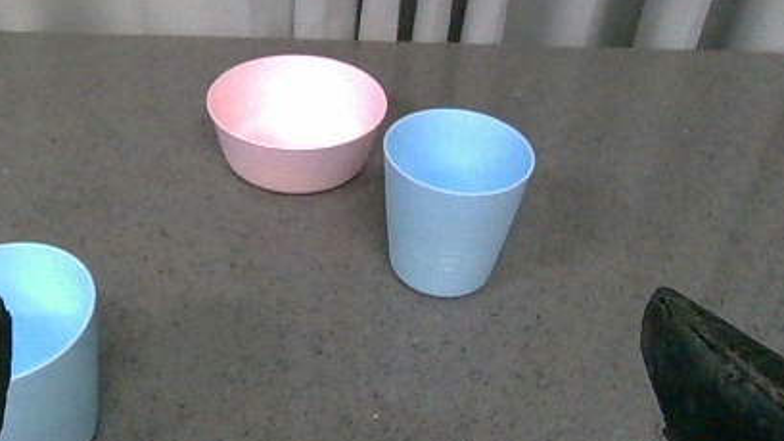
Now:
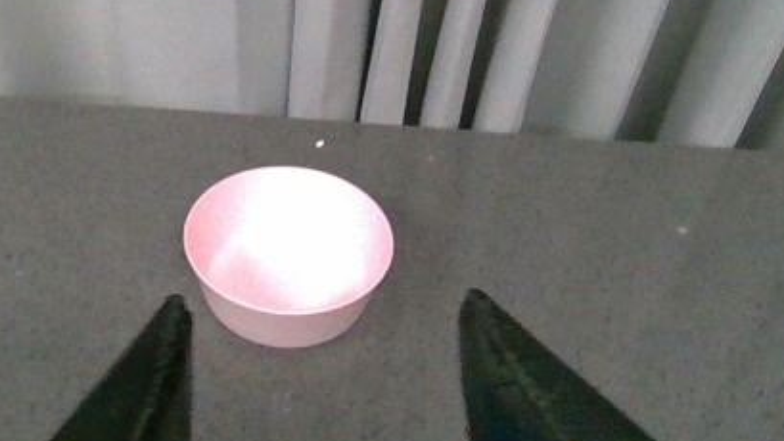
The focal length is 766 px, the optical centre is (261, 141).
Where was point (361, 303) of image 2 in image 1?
[361, 153]
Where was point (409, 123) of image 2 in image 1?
[402, 39]
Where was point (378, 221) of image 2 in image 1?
[372, 87]
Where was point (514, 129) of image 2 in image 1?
[496, 40]
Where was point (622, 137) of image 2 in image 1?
[593, 44]
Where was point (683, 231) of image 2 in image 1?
[647, 109]
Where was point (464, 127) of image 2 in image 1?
[452, 41]
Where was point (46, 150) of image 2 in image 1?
[81, 68]
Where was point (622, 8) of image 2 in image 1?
out of view
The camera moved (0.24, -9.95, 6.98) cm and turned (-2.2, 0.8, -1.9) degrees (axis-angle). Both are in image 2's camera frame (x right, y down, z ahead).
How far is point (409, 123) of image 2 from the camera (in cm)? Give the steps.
Match in image 1: (402, 39)
Lens distortion: small
Without the rotation = (402, 39) rotated by (2.2, -0.8, 1.9) degrees = (396, 14)
Disparity in y = 14 - 123 = -109 px
Pixels from centre = 14 - 141 = -127 px
Depth = (focal length * move down - pixels from centre * move ahead) / disparity = (766 * (-9.95) - (-127) * 6.98) / (-109) = (-7621.7 - (-886.46)) / (-109) = -6735.24 / (-109) = 61.8 cm
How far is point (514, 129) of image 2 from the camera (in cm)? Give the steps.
Match in image 1: (496, 40)
Lens distortion: small
Without the rotation = (496, 40) rotated by (2.2, -0.8, 1.9) degrees = (489, 18)
Disparity in y = 18 - 129 = -111 px
Pixels from centre = 18 - 141 = -123 px
Depth = (focal length * move down - pixels from centre * move ahead) / disparity = (766 * (-9.95) - (-123) * 6.98) / (-111) = (-7621.7 - (-858.54)) / (-111) = -6763.16 / (-111) = 60.9 cm
